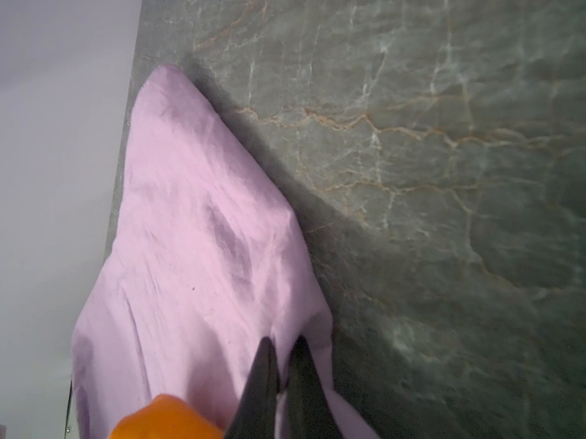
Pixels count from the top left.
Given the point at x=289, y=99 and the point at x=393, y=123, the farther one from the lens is the point at x=289, y=99.
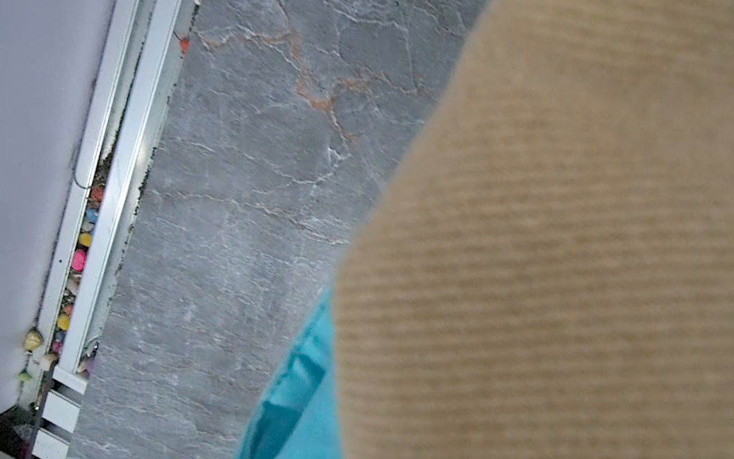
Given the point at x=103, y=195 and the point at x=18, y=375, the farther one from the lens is the point at x=18, y=375.
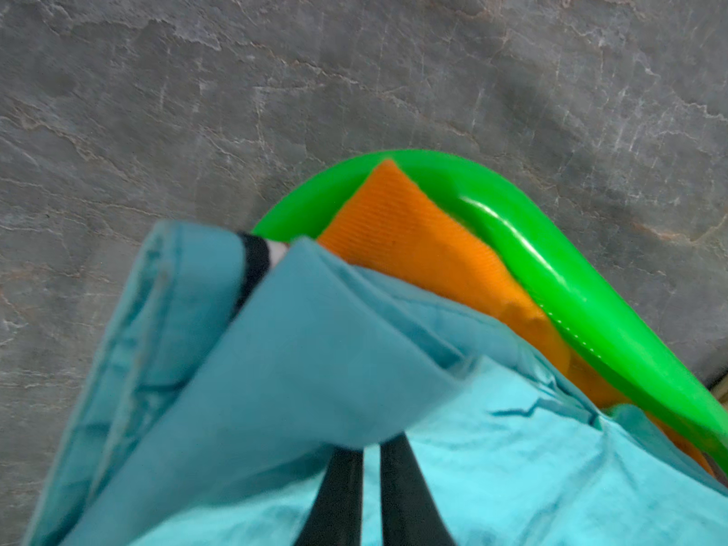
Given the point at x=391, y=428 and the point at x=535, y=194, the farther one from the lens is the point at x=535, y=194.
